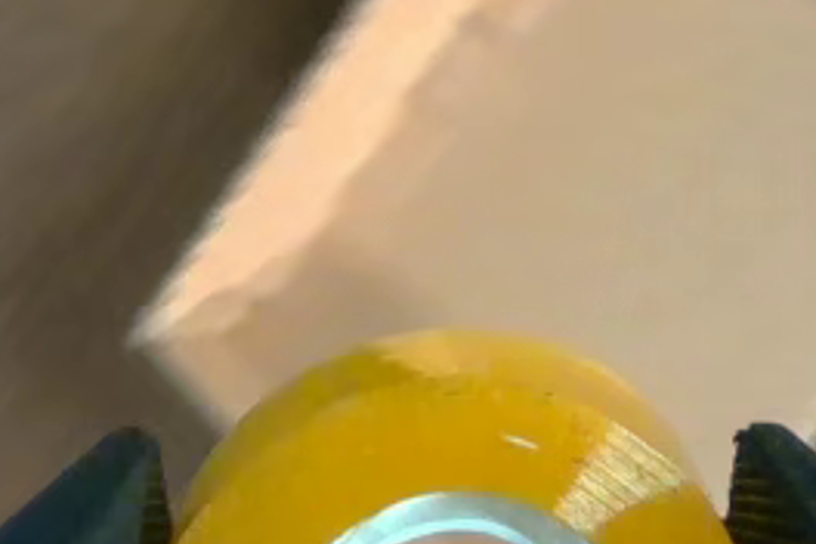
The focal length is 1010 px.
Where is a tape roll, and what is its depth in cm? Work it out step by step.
Location: (452, 431)
Edge pixels: (183, 503), (709, 503)
Apparent size = 709 - 183 = 526 px
Real size ≈ 4.2 cm
Depth = focal length · real size / apparent size = 1010 · 4.2 / 526 = 8.1 cm
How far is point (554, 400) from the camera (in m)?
0.08
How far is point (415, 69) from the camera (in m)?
0.26
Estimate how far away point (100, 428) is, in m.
0.36
